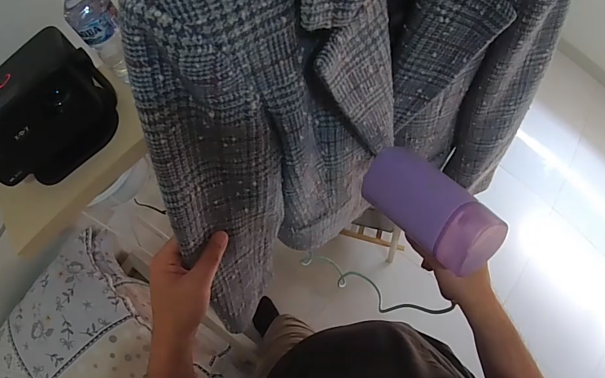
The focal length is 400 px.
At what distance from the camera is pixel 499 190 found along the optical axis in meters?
1.448

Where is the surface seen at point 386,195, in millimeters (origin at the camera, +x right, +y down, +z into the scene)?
(96, 6, 456)

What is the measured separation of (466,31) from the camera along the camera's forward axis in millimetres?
320

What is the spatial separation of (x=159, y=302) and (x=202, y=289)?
0.165 ft

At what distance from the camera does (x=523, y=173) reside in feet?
4.975

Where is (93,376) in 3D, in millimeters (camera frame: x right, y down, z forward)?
(-418, 365, 662)

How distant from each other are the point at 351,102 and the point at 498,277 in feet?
4.244

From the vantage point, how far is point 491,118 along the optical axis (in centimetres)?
49.7

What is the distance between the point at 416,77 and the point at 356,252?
119.0 centimetres

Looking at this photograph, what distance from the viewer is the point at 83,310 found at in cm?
71.9

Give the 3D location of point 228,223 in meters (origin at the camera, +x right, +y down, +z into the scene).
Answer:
(-0.078, 0.037, 0.422)

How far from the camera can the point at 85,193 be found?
56.3cm

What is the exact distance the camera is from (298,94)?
31.6cm

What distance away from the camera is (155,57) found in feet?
0.777

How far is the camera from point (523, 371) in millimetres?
364
